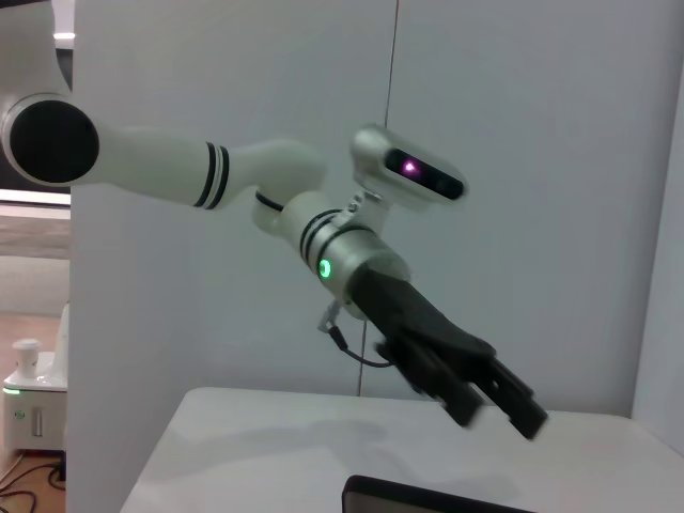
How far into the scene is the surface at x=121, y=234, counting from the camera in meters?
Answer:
Roughly 0.829 m
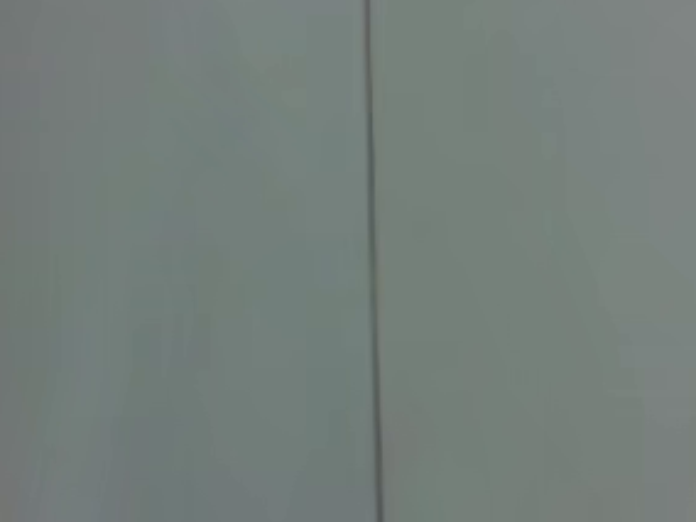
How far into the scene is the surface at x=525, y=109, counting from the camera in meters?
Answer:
Roughly 0.582 m
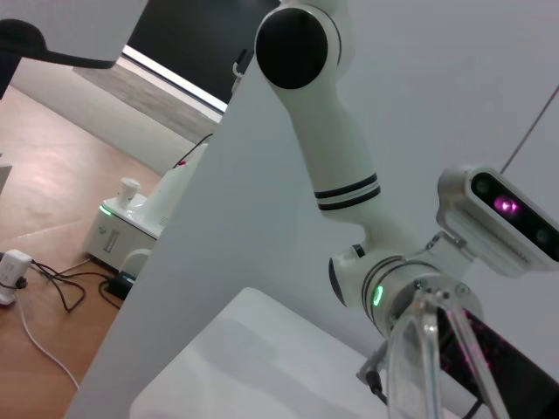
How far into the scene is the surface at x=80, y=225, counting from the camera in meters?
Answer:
Roughly 2.576 m
